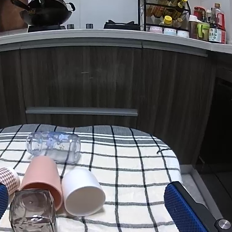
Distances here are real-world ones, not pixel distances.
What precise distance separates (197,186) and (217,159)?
0.868 feet

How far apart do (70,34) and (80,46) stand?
73mm

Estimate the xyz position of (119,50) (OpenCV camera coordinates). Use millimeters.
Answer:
(25, -304, 854)

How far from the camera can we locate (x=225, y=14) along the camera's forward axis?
0.860m

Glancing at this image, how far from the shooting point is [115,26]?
3.244 feet

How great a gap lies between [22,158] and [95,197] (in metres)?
0.247

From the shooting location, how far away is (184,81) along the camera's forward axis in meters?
0.921

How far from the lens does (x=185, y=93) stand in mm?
946

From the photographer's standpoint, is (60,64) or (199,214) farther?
(60,64)

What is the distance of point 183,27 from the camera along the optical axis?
3.754 feet

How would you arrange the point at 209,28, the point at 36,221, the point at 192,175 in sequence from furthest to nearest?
1. the point at 192,175
2. the point at 209,28
3. the point at 36,221

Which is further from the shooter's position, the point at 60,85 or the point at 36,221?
the point at 60,85

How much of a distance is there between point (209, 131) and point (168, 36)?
0.531 metres

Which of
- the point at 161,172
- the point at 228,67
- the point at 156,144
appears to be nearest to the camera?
the point at 161,172

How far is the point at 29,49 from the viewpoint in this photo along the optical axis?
813 mm

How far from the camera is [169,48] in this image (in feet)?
2.820

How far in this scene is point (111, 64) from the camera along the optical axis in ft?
2.871

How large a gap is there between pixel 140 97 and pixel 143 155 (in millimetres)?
502

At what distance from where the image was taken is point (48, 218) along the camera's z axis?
17.6 centimetres

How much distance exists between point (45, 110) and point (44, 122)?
2.73 inches

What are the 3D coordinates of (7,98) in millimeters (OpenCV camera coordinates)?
(-568, -102, 889)

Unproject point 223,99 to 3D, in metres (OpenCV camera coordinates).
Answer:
(0.524, -0.089, 0.816)

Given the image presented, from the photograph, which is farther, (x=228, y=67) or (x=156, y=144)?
(x=228, y=67)
